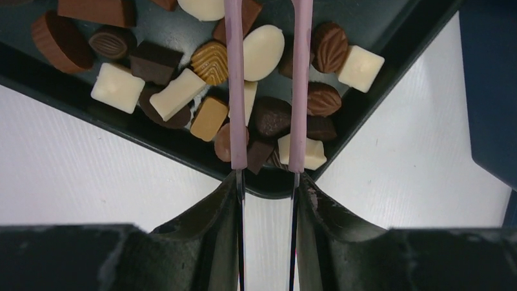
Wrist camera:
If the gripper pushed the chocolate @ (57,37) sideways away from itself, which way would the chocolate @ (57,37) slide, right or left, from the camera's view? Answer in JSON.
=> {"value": "left"}
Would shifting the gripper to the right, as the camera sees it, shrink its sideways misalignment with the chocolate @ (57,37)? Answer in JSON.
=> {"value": "no"}
